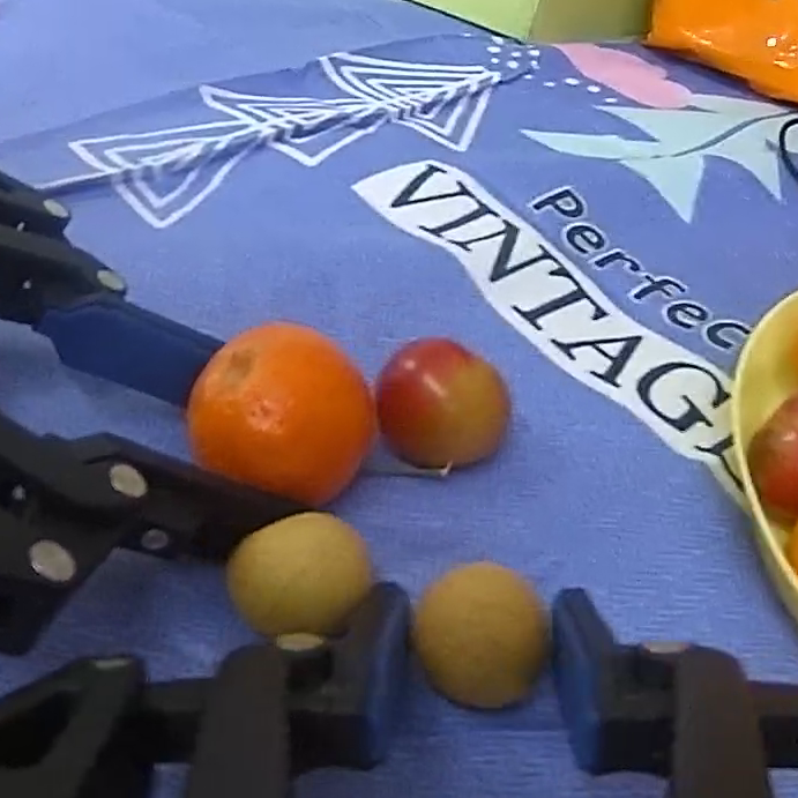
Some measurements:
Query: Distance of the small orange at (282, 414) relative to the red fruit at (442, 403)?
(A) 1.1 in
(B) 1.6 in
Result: (B) 1.6 in
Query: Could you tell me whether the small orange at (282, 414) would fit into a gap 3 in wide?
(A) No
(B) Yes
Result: (B) Yes
